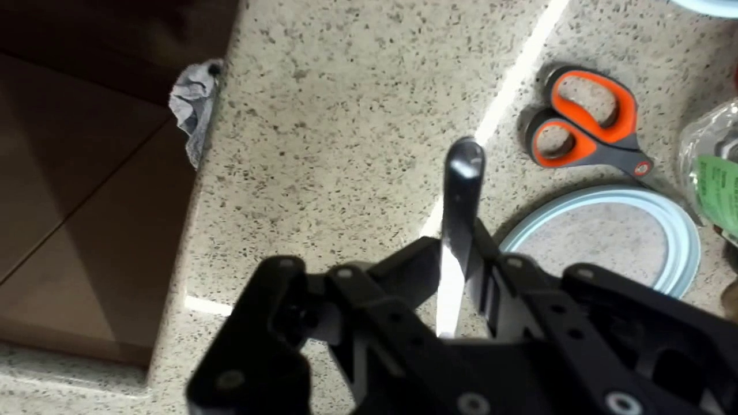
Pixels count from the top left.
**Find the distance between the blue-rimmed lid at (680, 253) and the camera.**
37.2 cm.

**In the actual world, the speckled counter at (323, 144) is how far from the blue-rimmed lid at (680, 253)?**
32.4 cm.

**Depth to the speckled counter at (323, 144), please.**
30.5 cm.

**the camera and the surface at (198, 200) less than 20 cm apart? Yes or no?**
No.

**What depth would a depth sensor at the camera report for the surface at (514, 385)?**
8.4 cm.

